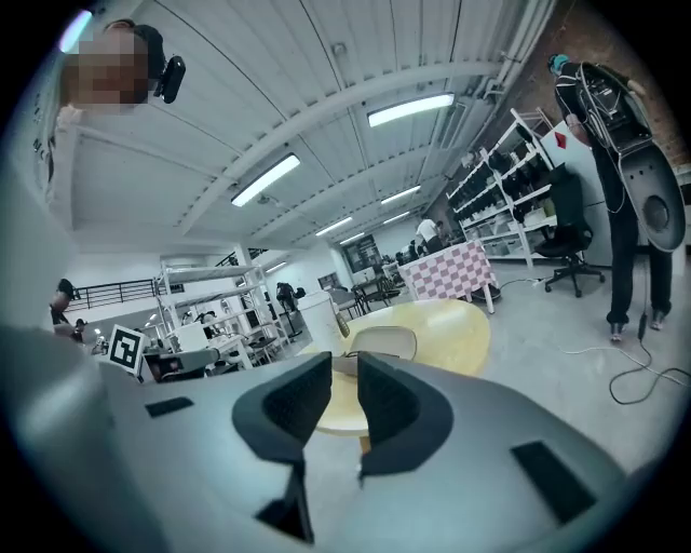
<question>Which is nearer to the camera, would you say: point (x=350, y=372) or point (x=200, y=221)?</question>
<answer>Going with point (x=350, y=372).</answer>
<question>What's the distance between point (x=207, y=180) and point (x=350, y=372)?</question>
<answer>Straight line: 2.89 meters.</answer>
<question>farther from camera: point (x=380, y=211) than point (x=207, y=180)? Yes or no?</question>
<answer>yes</answer>
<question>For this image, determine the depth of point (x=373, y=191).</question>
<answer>Estimated at 4.27 meters.</answer>
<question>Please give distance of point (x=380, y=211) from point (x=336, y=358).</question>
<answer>Roughly 5.14 meters.</answer>
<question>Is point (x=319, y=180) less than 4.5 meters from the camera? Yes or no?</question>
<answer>yes</answer>
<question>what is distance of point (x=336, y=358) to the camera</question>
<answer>That's 0.30 meters.</answer>
